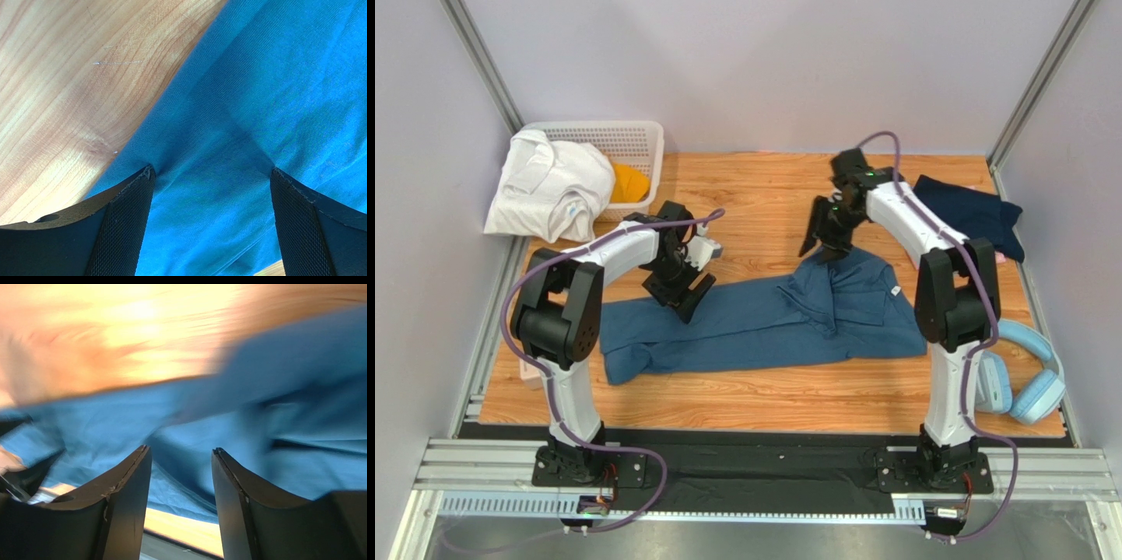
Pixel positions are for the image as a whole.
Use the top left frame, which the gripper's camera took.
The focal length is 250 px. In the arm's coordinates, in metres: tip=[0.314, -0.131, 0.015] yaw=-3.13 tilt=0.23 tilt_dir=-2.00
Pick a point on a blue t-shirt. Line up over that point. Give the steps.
Blue t-shirt: pixel (309, 87)
Spot straight below the gripper: (211, 169)
Offset right in the image ≈ 0.049 m
Offset up in the image ≈ 0.052 m
Image right, in the arm's axes = (cos(yaw), sin(yaw)) = (cos(-3.13), sin(-3.13)) = (-1.000, -0.012)
Image up, in the arm's axes = (-sin(yaw), cos(yaw)) = (0.012, -1.000)
Move = offset right * image right + offset up * image up = 0.049 * (-1.000, -0.012) + 0.052 * (0.012, -1.000) = (-0.048, -0.053) m
Target = tip + move = (0.314, -0.131) + (-0.048, -0.053) = (0.266, -0.184) m
Length of the move = sqrt((-0.048)^2 + (-0.053)^2) = 0.072 m
Lined up before moving (within 0.02 m)? 0.072 >= 0.02, so no
